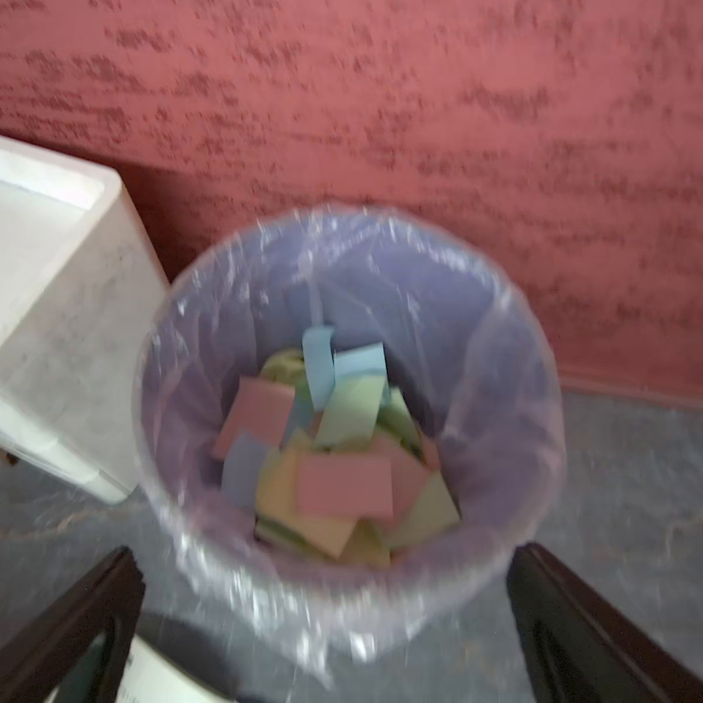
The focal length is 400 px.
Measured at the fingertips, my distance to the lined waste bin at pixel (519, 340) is twenty centimetres.
